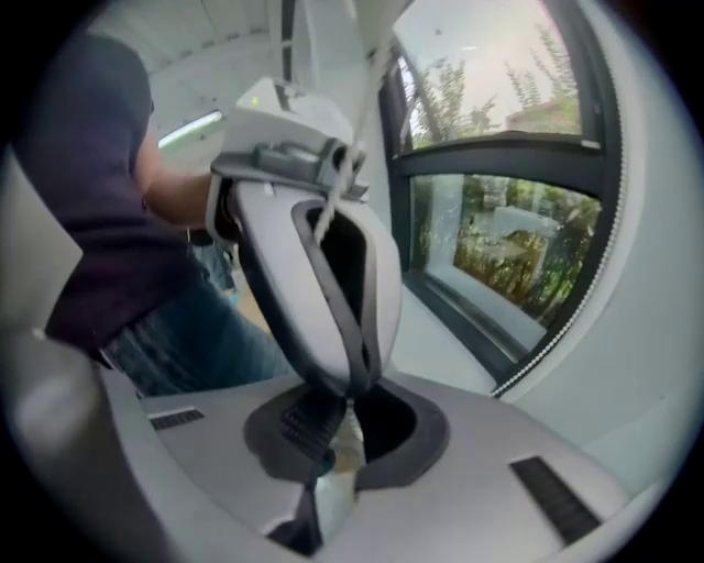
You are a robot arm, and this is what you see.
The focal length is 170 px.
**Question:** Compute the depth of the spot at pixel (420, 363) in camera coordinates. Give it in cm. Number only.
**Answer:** 54.5

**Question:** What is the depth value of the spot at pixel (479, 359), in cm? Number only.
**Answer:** 48.3

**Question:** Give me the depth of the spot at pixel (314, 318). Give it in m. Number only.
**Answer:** 0.066

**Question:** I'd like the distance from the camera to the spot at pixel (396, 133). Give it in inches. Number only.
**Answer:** 21.8

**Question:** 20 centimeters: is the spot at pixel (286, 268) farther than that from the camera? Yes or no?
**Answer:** no

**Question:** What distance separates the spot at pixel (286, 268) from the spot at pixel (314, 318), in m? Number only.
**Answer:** 0.025

